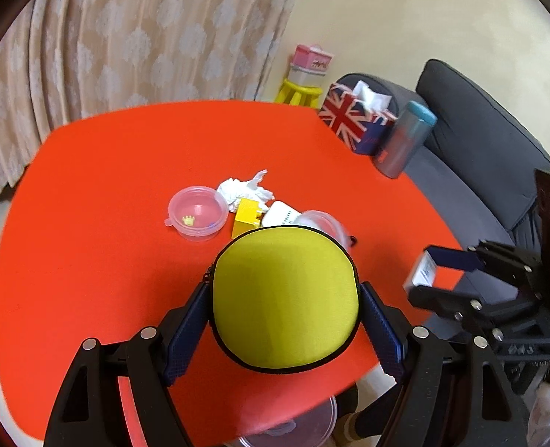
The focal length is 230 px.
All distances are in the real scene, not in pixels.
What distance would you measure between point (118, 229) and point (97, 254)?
0.116ft

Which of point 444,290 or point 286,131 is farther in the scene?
point 286,131

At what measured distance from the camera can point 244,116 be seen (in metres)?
0.409

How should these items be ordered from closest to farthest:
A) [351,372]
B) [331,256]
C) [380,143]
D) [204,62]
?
1. [331,256]
2. [351,372]
3. [380,143]
4. [204,62]

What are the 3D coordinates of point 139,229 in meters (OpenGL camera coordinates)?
(-0.140, -0.005, -0.204)

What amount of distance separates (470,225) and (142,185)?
2.615ft

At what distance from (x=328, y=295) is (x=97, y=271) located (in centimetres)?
20.3

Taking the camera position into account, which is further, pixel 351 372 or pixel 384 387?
pixel 384 387

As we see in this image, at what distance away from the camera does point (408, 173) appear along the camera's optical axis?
0.553 m

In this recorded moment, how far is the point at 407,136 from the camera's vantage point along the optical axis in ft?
1.115

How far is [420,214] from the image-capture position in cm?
36.2

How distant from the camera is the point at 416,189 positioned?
16.46 inches

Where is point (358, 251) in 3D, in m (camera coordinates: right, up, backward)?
(0.102, -0.034, -0.262)

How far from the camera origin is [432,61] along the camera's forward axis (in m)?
0.635

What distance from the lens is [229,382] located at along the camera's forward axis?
141 mm

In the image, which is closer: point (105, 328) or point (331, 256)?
point (331, 256)

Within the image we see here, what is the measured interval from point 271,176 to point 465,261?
0.254 metres

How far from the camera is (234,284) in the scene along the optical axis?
99mm

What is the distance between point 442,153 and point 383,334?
1061 millimetres

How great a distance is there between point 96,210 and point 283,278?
0.233 meters

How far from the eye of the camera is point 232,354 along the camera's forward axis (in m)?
0.089

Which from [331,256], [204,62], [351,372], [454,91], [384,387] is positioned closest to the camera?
[331,256]

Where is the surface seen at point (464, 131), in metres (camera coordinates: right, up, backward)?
(0.801, 0.404, -0.655)
